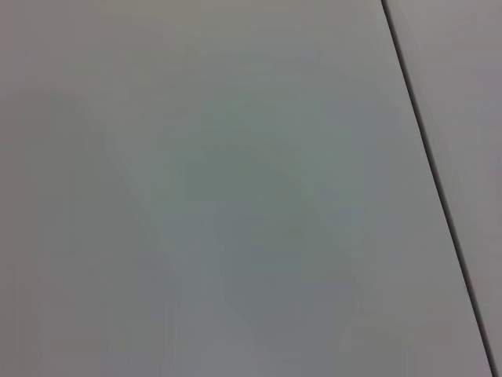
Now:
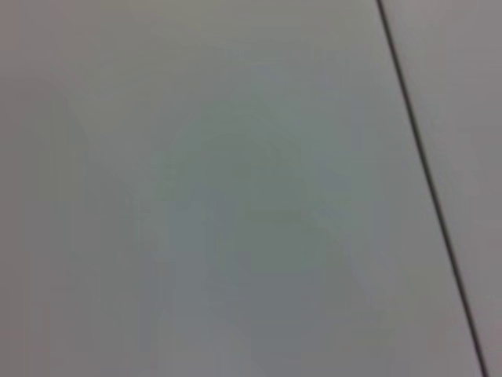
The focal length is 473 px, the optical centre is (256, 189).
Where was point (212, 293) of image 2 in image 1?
[226, 300]
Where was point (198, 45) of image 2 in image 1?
[213, 60]
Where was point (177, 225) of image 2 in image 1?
[192, 234]
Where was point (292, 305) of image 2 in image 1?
[303, 313]
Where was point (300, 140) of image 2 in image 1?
[311, 152]
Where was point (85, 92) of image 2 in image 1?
[105, 106]
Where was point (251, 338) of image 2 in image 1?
[263, 345]
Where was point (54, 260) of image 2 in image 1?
[74, 267]
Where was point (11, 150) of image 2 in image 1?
[34, 161]
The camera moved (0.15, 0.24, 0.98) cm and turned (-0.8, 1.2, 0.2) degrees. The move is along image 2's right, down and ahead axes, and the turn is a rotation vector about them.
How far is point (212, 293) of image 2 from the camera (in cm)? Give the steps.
Match in image 1: (226, 300)
Lens distortion: small
With the camera's turn undone = (226, 300) rotated by (0.8, -1.2, -0.2) degrees = (217, 293)
Parallax in x = 217 − 212 = 5 px, too small to triangulate
Depth ≈ 28.9 cm
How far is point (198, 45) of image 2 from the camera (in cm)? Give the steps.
Match in image 1: (213, 60)
Lens distortion: small
With the camera's turn undone = (213, 60) rotated by (0.8, -1.2, -0.2) degrees = (202, 53)
Parallax in y = 53 − 45 = 8 px, too small to triangulate
Depth ≈ 31.2 cm
